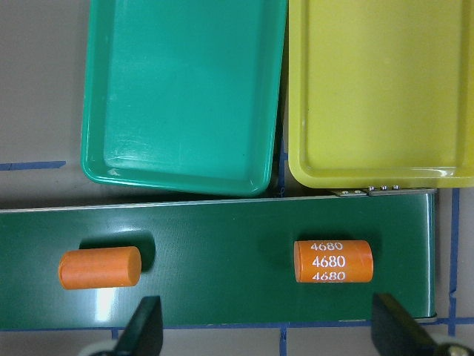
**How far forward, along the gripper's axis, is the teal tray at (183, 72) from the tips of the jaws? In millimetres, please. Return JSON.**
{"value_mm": 325}

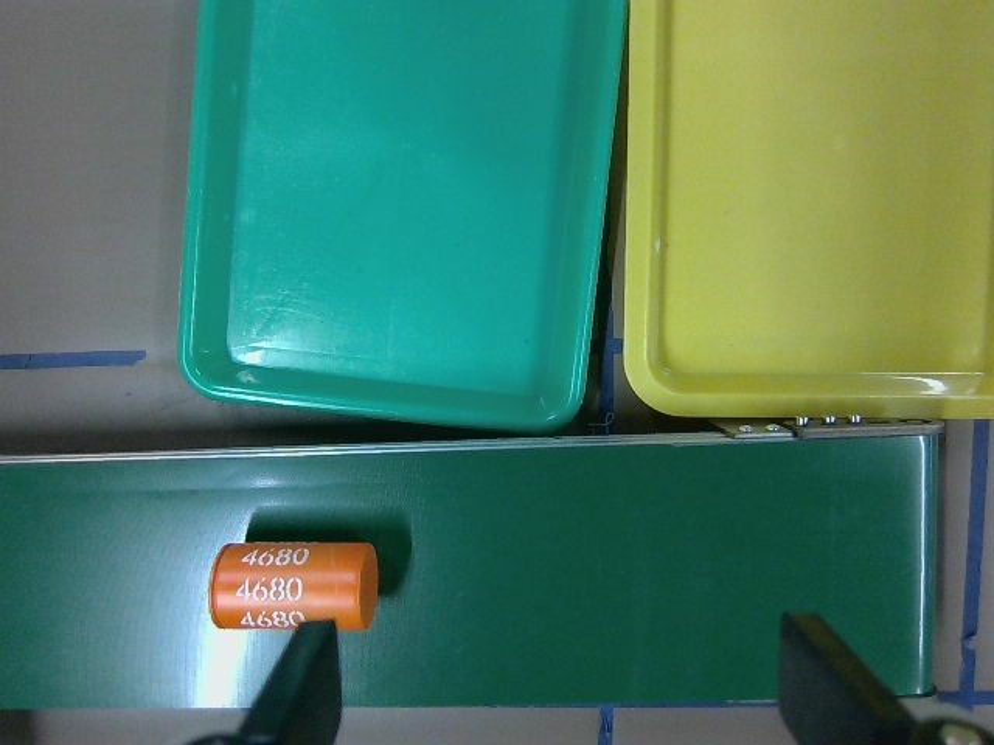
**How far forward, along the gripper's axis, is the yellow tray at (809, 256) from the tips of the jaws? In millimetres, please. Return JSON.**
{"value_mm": 302}

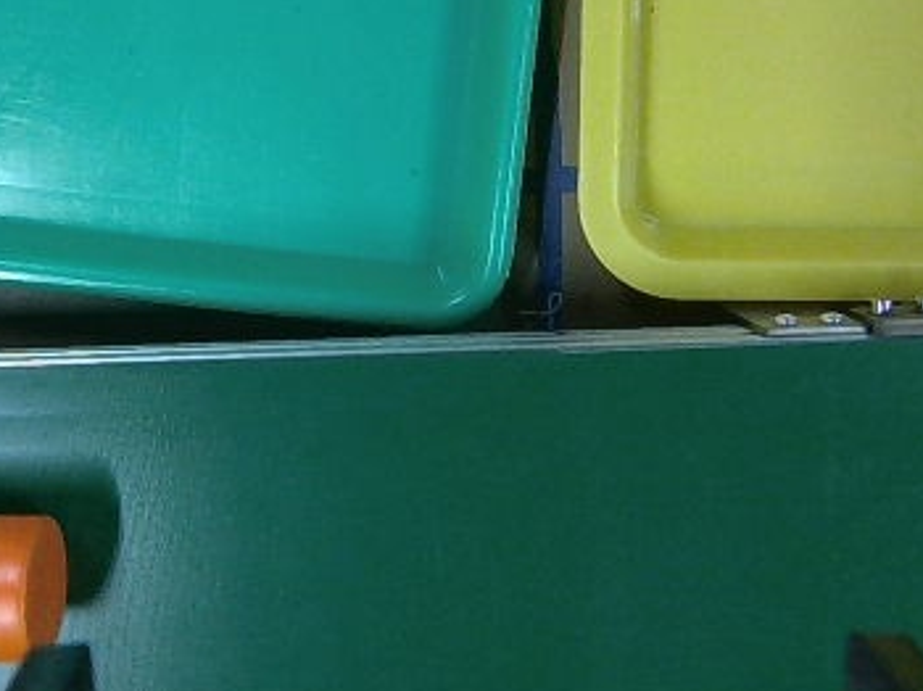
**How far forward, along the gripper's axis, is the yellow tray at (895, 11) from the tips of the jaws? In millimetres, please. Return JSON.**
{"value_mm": 302}

